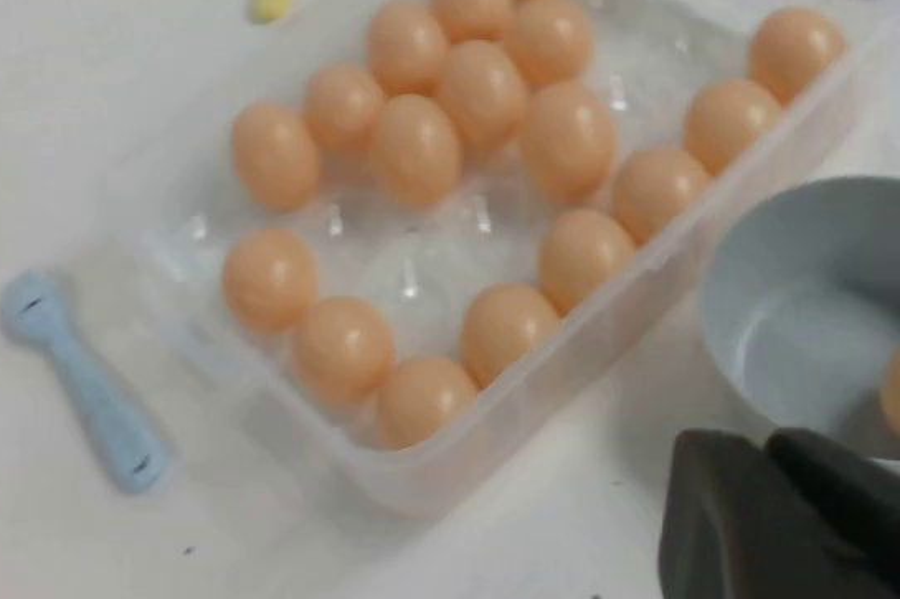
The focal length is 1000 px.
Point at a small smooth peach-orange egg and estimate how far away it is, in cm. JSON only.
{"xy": [274, 150], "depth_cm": 47.1}
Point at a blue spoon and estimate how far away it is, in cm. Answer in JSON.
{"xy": [131, 448], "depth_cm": 46.6}
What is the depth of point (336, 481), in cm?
43.0
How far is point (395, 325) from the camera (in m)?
0.45
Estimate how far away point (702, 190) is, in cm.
42.1
